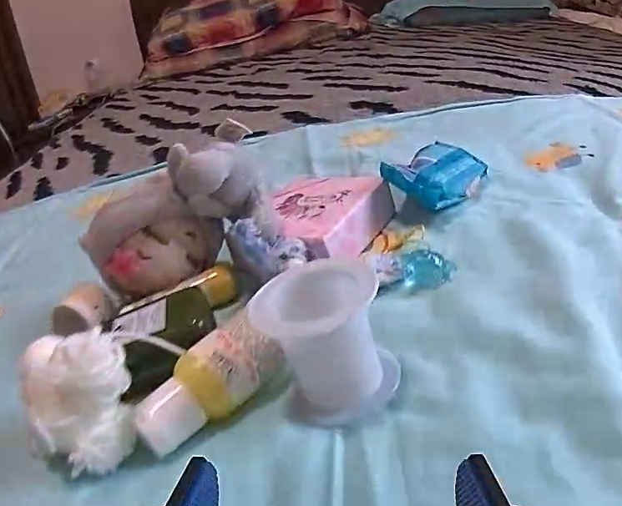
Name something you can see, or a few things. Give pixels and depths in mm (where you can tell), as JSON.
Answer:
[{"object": "white fluffy ball", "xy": [75, 391], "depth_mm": 170}, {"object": "grey plush doll", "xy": [159, 236], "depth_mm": 267}, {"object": "blue packet", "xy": [438, 174], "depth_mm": 297}, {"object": "clear plastic cup", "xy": [326, 328]}, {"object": "yellow tube", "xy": [221, 370], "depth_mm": 191}, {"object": "pink box", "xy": [334, 207], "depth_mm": 290}]

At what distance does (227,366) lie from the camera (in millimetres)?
193

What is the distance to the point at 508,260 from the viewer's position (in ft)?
0.784

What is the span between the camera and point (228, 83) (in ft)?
3.730

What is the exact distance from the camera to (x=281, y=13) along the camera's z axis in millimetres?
1420

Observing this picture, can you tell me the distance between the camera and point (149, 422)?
0.177 m

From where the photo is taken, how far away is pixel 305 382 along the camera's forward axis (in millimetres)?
179

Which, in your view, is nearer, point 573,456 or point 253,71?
point 573,456

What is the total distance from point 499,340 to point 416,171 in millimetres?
137

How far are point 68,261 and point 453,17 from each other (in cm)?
136.4

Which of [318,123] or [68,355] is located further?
[318,123]

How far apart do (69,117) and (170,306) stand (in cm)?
170.7

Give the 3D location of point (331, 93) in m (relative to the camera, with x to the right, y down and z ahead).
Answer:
(0.028, -0.234, 0.724)

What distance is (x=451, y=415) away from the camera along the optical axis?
0.534 ft

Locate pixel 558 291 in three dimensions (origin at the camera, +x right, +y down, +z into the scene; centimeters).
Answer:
(10.7, 1.4, 20.6)

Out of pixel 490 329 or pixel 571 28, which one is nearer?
pixel 490 329

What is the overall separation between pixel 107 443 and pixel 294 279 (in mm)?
96

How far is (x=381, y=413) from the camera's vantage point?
0.569 ft
